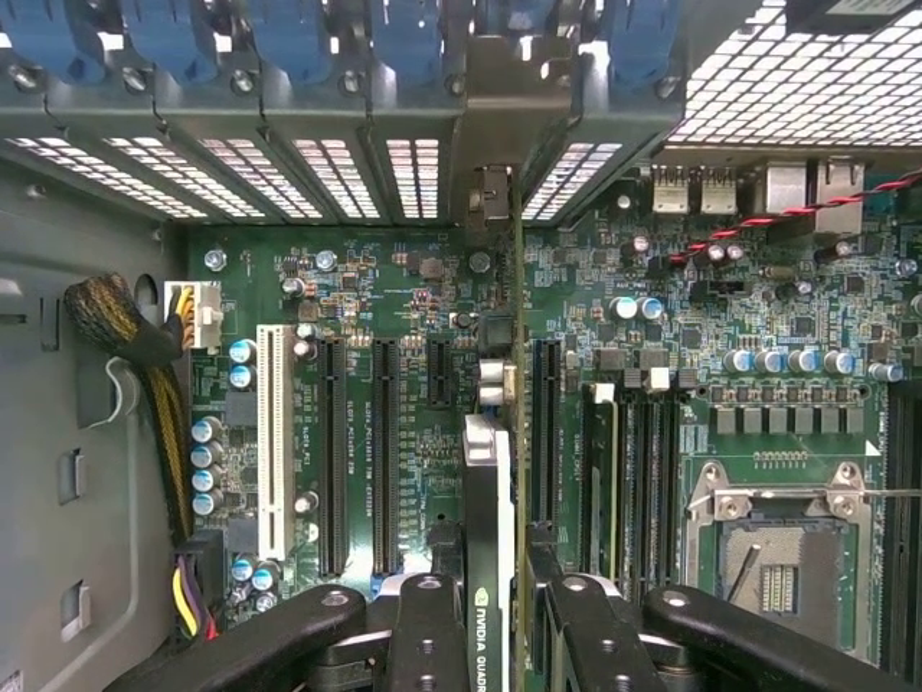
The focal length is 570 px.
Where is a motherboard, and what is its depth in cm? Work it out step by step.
Pixel: (709, 375)
Edge pixels: (194, 416), (887, 431)
Apparent size = sqrt((887 - 194)**2 + (431 - 416)**2) = 693 px
Actual size ~ 27.7 cm
Distance from the camera = focal length * actual size / apparent size = 570 * 27.7 / 693 = 22.8 cm
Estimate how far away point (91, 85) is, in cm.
10.6
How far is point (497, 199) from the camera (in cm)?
15.0
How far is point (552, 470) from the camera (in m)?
0.220
